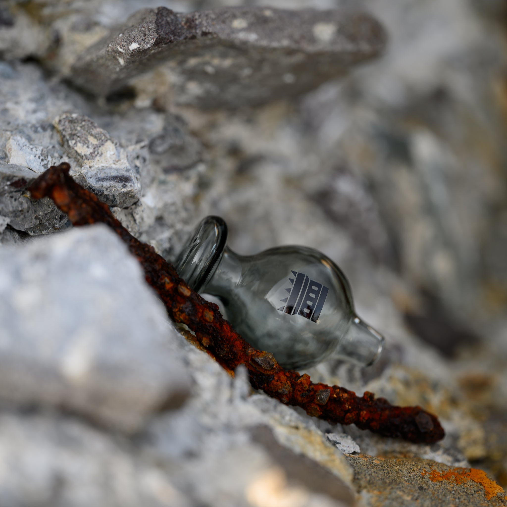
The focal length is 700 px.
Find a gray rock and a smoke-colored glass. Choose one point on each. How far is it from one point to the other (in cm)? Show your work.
Gray rock: pixel (231, 53), depth: about 15.7 cm
Smoke-colored glass: pixel (280, 298), depth: about 13.6 cm
Gap across the image: about 5.5 cm
Depth gap = 15.7 - 13.6 = 2.1 cm
Distance = sqrt(gap across the image^2 + depth gap^2) = sqrt(5.5^2 + 2.1^2) = 5.9 cm
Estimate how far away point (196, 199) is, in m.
0.17
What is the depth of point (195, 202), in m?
0.17
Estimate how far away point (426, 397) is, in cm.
17.5
